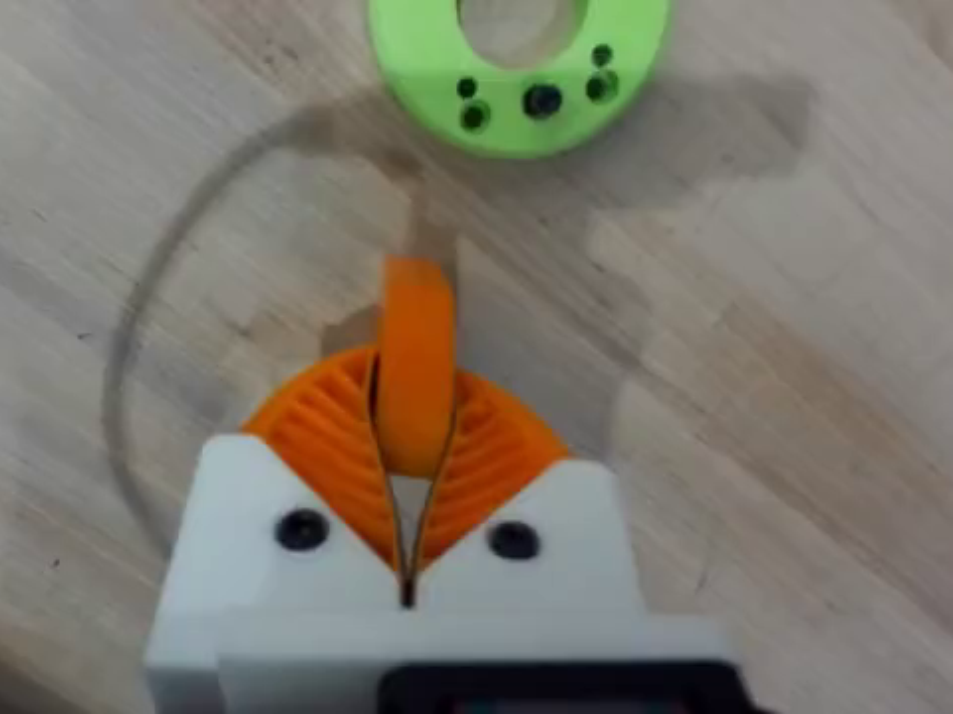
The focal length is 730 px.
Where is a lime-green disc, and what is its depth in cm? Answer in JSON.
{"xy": [507, 112], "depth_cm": 21.5}
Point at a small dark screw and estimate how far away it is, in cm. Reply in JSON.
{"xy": [304, 524], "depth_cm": 14.1}
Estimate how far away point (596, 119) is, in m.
0.215
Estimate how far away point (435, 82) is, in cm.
21.4
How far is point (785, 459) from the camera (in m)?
0.268
